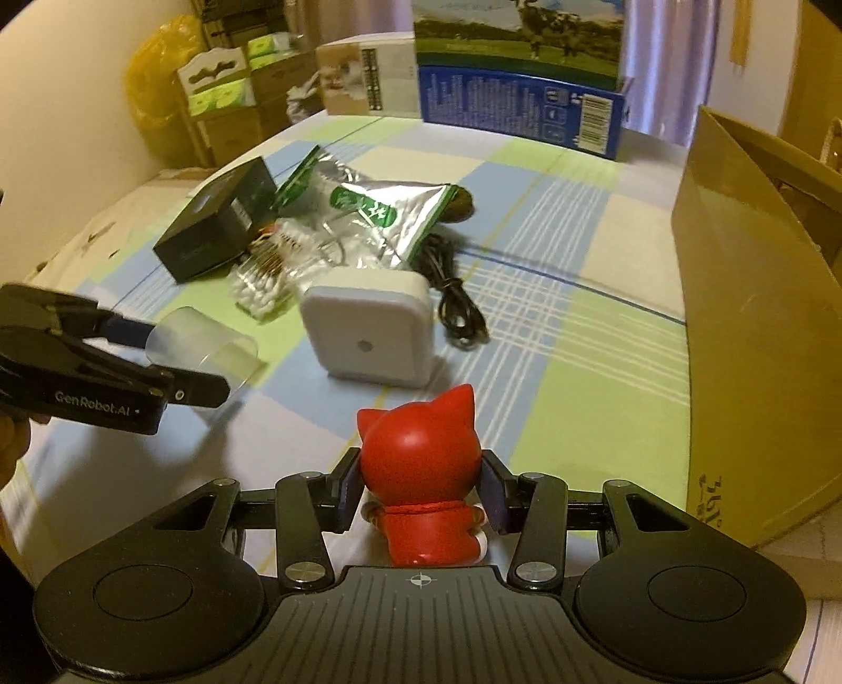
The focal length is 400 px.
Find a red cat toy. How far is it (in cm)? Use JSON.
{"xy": [419, 454], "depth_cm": 11.6}
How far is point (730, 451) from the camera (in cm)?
12.4
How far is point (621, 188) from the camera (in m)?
0.354
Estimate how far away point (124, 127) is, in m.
1.050
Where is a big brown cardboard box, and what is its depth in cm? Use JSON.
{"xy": [743, 464], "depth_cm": 10.9}
